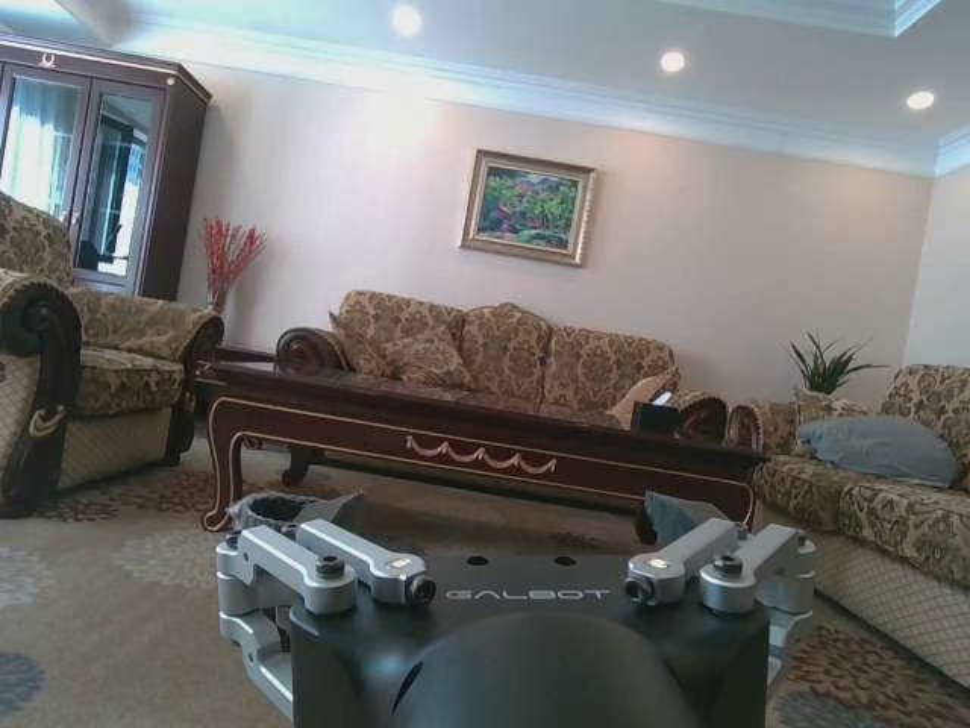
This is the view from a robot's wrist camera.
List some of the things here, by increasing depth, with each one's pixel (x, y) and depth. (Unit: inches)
beige patterned cushion: [928, 528]; 61.3 in
patterned sofa: [896, 554]; 65.7 in
patterned armchair: [94, 384]; 71.5 in
beige patterned cushion: [112, 382]; 73.7 in
black tissue box: [647, 417]; 77.0 in
beige patterned cushion: [810, 492]; 82.2 in
blue-gray pillow: [896, 448]; 85.0 in
beige patterned cushion: [150, 328]; 93.8 in
beige patterned cushion: [362, 357]; 121.9 in
beige patterned cushion: [644, 390]; 124.6 in
beige patterned cushion: [429, 357]; 131.1 in
beige patterned cushion: [585, 369]; 137.9 in
dark wood cabinet: [108, 144]; 138.6 in
patterned sofa: [514, 358]; 139.3 in
beige patterned cushion: [503, 348]; 139.6 in
beige patterned cushion: [381, 319]; 139.6 in
green potted plant: [822, 369]; 142.0 in
framed painting: [525, 207]; 151.4 in

